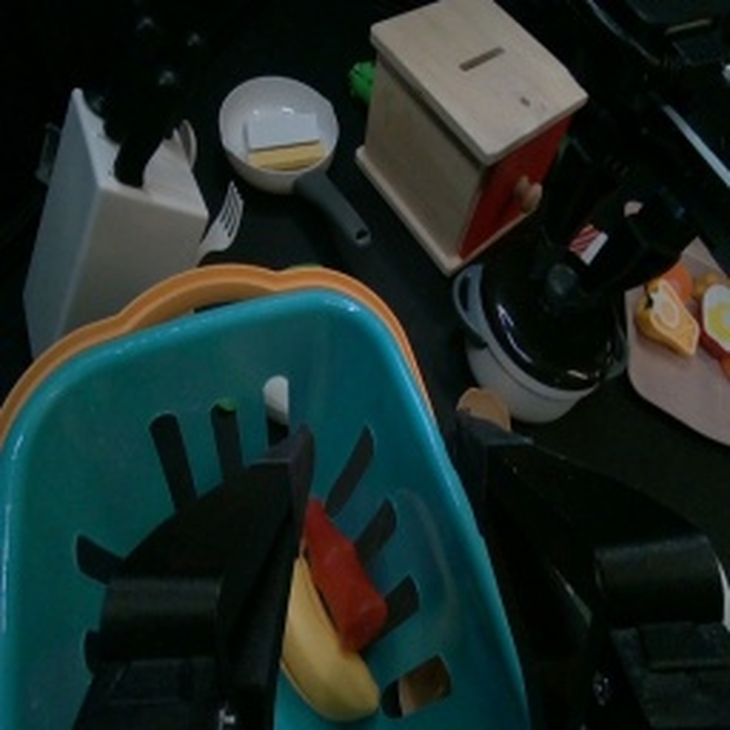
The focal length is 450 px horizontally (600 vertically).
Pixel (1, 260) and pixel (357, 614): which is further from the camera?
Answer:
Pixel (1, 260)
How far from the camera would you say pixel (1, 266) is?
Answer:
0.359 m
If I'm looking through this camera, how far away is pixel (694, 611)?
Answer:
0.071 m
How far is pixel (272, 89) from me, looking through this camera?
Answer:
0.490 m
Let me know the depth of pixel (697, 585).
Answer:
0.070 m
